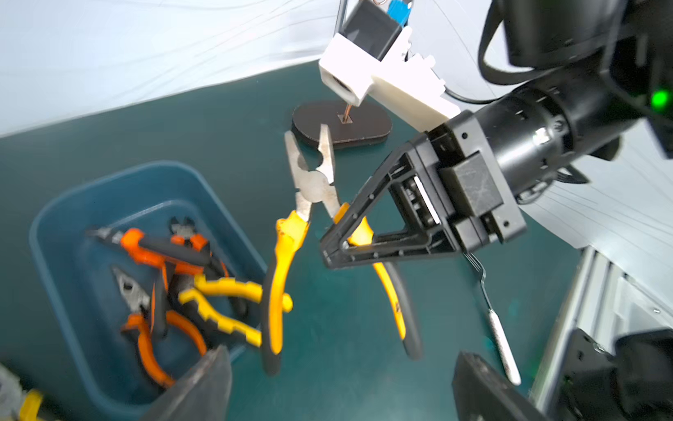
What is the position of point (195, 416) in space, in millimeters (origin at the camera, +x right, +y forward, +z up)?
(-39, 77, -53)

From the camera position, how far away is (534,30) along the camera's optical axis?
0.15m

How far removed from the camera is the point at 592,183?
1.670ft

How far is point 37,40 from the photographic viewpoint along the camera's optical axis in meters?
0.37

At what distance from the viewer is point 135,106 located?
0.49 metres

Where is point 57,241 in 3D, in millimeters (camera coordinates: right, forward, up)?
(-296, 301, -31)

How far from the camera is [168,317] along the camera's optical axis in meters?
0.30

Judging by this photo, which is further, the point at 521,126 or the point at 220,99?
the point at 220,99

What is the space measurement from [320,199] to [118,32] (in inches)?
18.24

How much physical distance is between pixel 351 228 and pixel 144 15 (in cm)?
49.5

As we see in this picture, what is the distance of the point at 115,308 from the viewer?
30.6cm

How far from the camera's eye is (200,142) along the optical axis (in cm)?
47.4

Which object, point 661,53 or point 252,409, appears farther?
point 252,409

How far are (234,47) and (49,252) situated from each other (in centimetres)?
45.3

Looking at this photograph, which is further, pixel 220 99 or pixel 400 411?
pixel 220 99

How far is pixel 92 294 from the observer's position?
0.995ft

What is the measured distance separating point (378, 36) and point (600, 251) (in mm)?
661
